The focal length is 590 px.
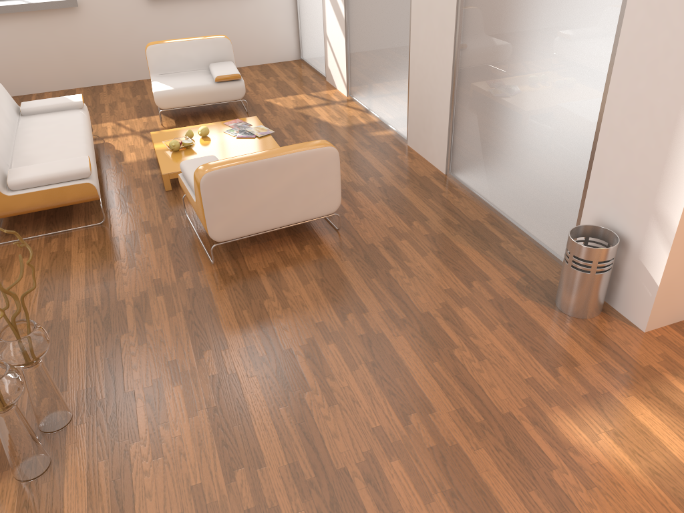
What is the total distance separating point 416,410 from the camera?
2715mm

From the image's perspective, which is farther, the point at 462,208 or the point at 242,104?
the point at 242,104

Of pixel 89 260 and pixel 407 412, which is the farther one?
pixel 89 260

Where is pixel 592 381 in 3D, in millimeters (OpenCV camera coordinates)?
(1200, 596, 2834)

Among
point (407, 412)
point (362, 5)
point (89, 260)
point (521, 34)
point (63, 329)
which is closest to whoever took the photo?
point (407, 412)

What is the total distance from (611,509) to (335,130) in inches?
168

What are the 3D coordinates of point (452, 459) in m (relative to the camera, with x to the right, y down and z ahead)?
(0.46, 0.85, 2.48)

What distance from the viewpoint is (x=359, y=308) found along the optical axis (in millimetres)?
3373

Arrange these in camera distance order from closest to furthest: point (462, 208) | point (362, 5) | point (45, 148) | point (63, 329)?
point (63, 329) < point (462, 208) < point (45, 148) < point (362, 5)

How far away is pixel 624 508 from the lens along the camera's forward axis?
2.27 meters

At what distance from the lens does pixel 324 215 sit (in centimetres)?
395

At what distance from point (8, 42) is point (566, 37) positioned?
6.29 metres

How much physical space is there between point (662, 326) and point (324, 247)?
79.9 inches

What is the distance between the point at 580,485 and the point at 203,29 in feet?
22.5

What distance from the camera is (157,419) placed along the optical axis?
272cm

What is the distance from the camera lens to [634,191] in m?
2.97

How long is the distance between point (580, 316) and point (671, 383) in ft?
1.85

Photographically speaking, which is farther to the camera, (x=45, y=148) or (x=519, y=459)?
(x=45, y=148)

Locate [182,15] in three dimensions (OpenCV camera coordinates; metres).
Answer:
(-1.95, -2.96, 7.26)

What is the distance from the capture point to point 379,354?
3.04 metres

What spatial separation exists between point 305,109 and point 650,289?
4.18 m

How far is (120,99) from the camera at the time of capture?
6.82m

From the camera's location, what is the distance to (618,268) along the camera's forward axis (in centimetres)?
320
